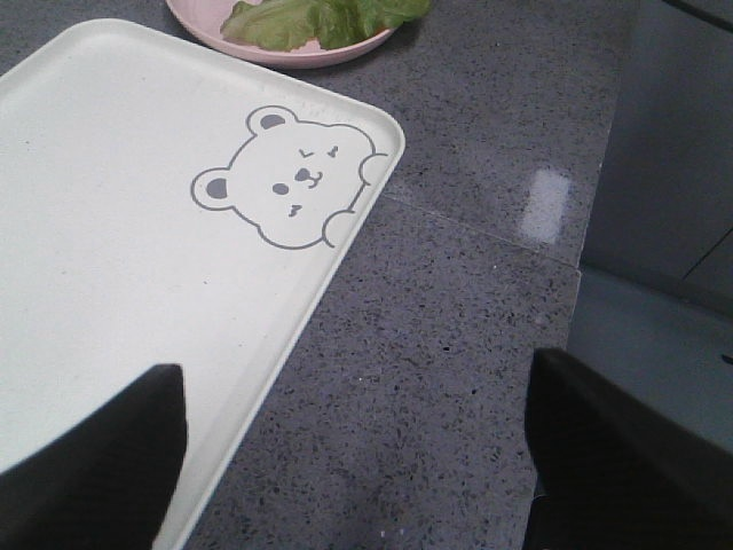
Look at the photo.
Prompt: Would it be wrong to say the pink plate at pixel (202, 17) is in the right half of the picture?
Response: yes

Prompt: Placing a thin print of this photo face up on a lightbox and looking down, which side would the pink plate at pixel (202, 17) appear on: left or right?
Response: left

